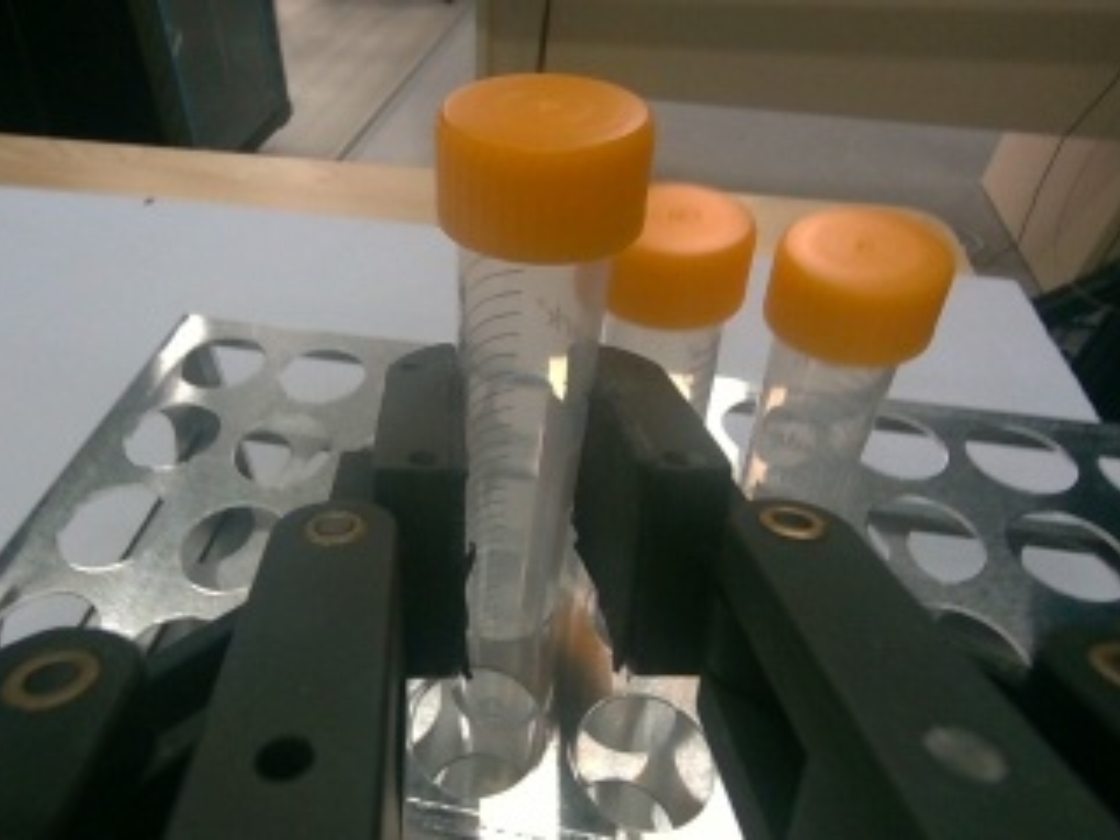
Would a person carrying the orange cap located at 544,138 over to the orange-capped tube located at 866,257 have to move it toward the right or the left side of the photo? Format: JSON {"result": "right"}
Does the orange cap located at 544,138 measure wider than 8 mm? Format: JSON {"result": true}
Moving the orange-capped tube so it sits at the orange cap located at 544,138: farther from the camera, or closer to the camera? Format: JSON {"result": "closer"}
